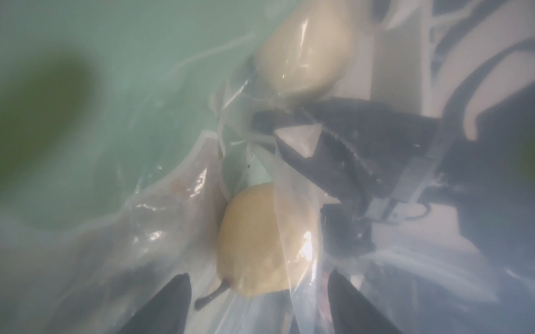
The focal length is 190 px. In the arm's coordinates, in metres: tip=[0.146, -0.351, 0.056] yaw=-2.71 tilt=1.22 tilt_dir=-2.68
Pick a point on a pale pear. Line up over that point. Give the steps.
Pale pear: pixel (254, 240)
Spot straight below the gripper: (187, 254)
Gap right in the image ≈ 0.015 m
Gap up in the image ≈ 0.007 m
Image right, in the arm's axes = (cos(yaw), sin(yaw)) = (cos(-2.71), sin(-2.71)) = (-0.908, -0.418)
Image up, in the arm's axes = (-sin(yaw), cos(yaw)) = (0.418, -0.908)
Move = gap right · image right + gap up · image up = 0.015 · (-0.908, -0.418) + 0.007 · (0.418, -0.908) = (-0.011, -0.013) m
Goal = tip + move = (0.146, -0.351) + (-0.011, -0.013) = (0.135, -0.364) m
Length of the move = √((-0.011)² + (-0.013)²) = 0.017 m
Lined up already (within 0.02 m)? 0.017 < 0.02, so yes
